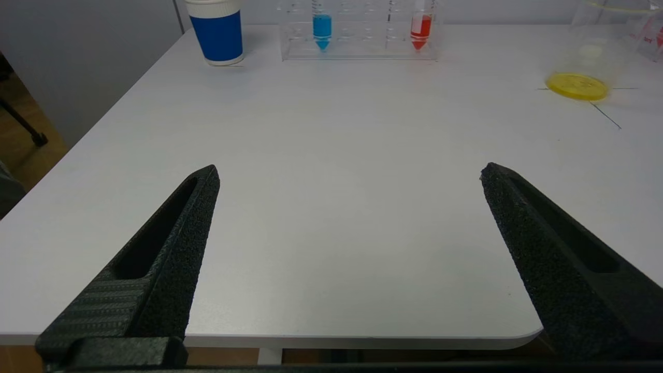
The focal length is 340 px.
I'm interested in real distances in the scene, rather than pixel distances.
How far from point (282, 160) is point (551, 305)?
0.28 meters

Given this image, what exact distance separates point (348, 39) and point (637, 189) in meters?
0.41

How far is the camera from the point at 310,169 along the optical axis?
1.076ft

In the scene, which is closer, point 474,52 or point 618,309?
point 618,309

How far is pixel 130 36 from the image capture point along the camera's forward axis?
707mm

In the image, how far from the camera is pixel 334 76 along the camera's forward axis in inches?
18.84

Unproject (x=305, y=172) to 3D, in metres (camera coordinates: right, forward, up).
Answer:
(-0.022, 0.324, 0.011)

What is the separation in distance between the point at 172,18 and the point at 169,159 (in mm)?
481

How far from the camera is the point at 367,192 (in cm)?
30.2

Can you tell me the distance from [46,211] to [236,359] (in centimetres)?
21.9

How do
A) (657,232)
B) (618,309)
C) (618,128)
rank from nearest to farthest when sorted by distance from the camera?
(618,309) < (657,232) < (618,128)

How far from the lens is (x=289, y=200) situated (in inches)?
11.69

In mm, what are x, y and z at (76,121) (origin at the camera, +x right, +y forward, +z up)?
(-670, 883, 167)

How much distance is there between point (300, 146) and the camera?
35.6 cm

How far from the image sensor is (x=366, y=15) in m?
0.60

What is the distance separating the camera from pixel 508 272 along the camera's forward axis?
9.43 inches

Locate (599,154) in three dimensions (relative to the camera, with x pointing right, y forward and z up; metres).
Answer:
(0.278, 0.339, 0.030)

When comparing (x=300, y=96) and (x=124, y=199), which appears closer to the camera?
(x=124, y=199)

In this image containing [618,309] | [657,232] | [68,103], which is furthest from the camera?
[68,103]

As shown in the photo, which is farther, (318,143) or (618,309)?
(318,143)

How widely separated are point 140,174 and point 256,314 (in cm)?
19.6

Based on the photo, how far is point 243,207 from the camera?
0.29 m

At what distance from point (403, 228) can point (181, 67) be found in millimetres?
433
